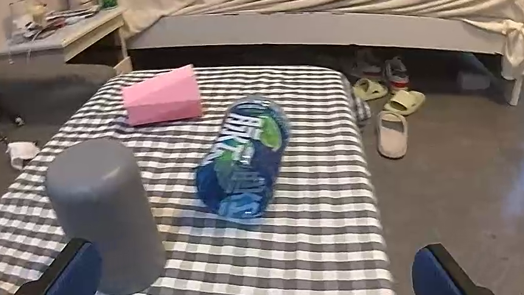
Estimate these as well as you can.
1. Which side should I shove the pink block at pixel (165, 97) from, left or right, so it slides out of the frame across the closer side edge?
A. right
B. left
A. right
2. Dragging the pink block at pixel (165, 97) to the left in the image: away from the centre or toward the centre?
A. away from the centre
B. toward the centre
A. away from the centre
